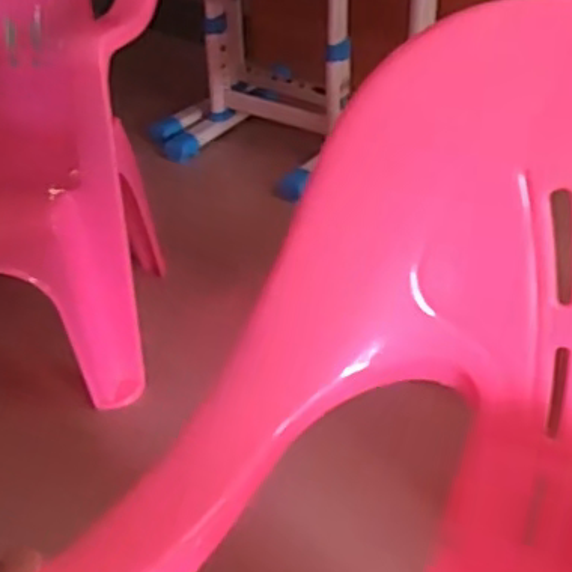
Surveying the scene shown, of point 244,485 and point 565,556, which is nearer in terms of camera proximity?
point 244,485

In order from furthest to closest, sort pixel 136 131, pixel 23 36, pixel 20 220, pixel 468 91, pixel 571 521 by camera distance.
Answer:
pixel 136 131 > pixel 20 220 > pixel 23 36 > pixel 571 521 > pixel 468 91

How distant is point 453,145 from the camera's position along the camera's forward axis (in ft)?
1.485

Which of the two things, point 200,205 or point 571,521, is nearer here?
point 571,521

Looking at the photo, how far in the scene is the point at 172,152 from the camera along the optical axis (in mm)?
1727

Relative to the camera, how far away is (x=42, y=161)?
159.8 centimetres

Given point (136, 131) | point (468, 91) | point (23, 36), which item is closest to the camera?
point (468, 91)

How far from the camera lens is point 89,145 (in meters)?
1.007

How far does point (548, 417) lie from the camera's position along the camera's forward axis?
487 millimetres

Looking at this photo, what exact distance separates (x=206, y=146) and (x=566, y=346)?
1.382 m

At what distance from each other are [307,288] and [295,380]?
5.1cm

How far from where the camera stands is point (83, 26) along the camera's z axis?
1.281m

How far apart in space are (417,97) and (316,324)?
133mm

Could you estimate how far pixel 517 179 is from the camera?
1.496 ft

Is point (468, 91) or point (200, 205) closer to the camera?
point (468, 91)

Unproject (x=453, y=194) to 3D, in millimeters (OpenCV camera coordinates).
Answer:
(89, -49, 463)

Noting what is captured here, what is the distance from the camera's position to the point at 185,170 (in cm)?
170.2

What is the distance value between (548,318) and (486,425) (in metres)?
0.071

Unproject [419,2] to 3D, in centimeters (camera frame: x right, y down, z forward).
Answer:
(23.2, -50.1, 151.8)

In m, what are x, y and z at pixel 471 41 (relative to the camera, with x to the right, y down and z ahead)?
(0.093, -0.123, 0.436)

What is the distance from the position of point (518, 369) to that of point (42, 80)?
129.2 cm

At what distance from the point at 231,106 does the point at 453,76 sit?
140.5cm

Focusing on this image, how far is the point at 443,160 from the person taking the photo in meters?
0.456
